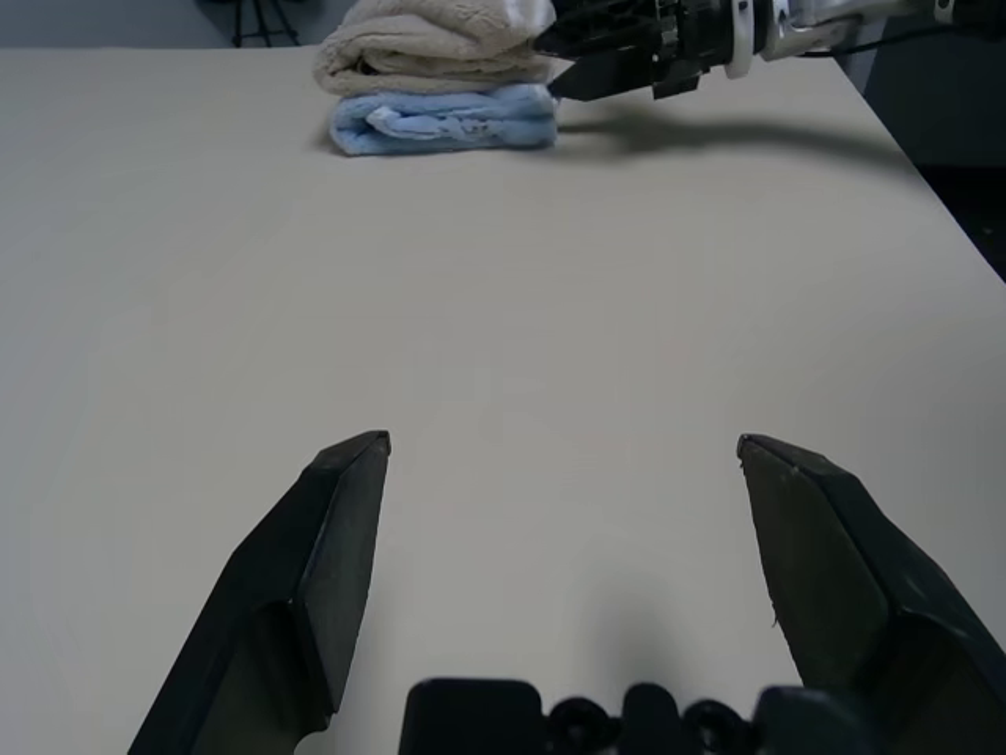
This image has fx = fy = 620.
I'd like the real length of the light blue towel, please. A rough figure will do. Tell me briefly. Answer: close to 7 in
